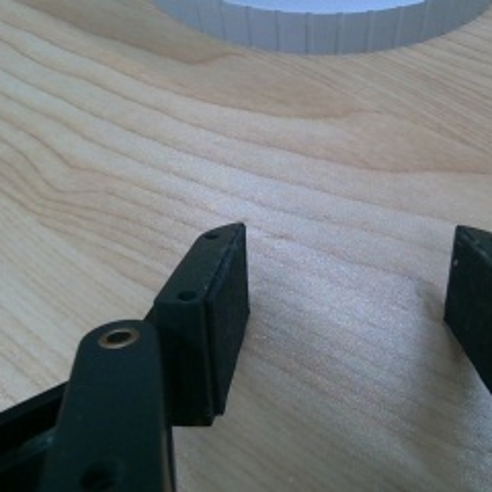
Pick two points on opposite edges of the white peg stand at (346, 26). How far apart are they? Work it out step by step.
Actual size: about 9.8 cm
Edges: (189, 26), (460, 26)
Size in pixels = 460 - 189 = 271 px
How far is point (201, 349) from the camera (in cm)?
6.9
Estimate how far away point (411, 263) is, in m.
0.12
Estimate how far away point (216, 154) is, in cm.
13.3
